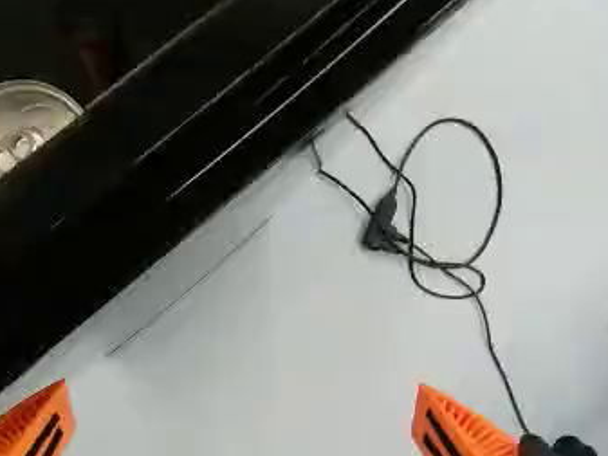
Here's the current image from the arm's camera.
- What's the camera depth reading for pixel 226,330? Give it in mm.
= 876
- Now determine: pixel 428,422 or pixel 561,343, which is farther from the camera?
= pixel 561,343
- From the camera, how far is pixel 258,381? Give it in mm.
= 875
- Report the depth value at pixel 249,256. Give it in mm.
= 923
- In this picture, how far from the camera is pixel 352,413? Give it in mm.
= 925
